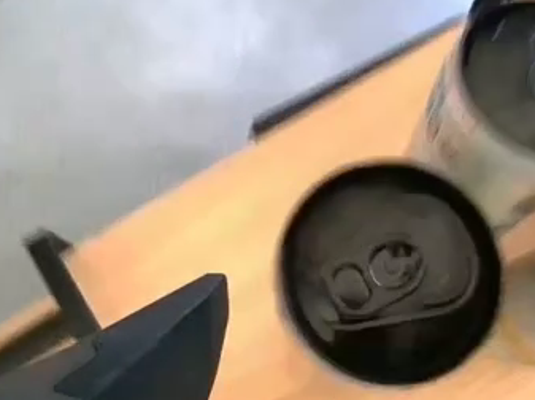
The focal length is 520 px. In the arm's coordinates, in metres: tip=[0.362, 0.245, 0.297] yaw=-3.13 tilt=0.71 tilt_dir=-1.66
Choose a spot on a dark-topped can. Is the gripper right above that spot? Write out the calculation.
Dark-topped can: pixel (386, 292)
Spot straight below the gripper: (379, 302)
Gap right in the image ≈ 0.002 m
Gap up in the image ≈ 0.002 m
Image right, in the arm's axes = (cos(yaw), sin(yaw)) = (cos(-3.13), sin(-3.13)) = (-1.000, -0.012)
Image up, in the arm's axes = (-sin(yaw), cos(yaw)) = (0.012, -1.000)
Move = gap right · image right + gap up · image up = 0.002 · (-1.000, -0.012) + 0.002 · (0.012, -1.000) = (-0.002, -0.002) m
Goal = tip + move = (0.362, 0.245) + (-0.002, -0.002) = (0.360, 0.243) m
Length of the move = √((-0.002)² + (-0.002)²) = 0.003 m
Lined up (within 0.02 m)? 0.003 < 0.02, so yes
